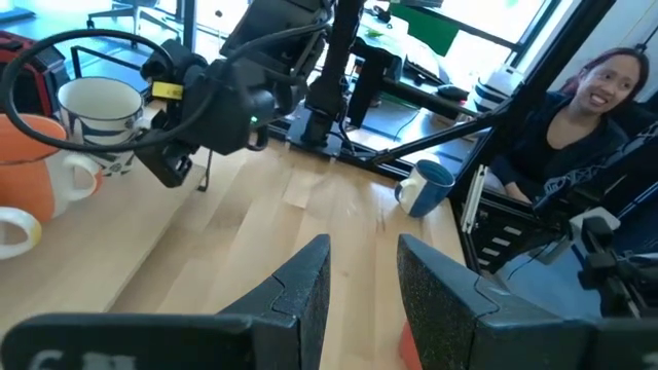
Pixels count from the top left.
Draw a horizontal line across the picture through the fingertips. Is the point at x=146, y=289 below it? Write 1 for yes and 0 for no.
1.
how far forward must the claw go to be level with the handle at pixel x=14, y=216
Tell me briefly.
Approx. 177 mm.
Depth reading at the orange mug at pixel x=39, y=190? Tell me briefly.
348 mm from the camera.
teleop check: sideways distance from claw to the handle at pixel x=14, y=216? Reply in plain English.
Roughly 301 mm to the left for the handle at pixel x=14, y=216.
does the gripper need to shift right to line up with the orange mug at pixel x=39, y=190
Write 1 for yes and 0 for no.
0
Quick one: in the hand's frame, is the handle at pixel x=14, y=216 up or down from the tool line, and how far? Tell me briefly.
Move 71 mm down.
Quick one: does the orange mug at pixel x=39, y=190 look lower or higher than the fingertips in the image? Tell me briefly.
The orange mug at pixel x=39, y=190 is higher in the image.
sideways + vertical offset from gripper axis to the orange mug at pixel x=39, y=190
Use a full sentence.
Move the gripper 320 mm to the left and 65 mm down.
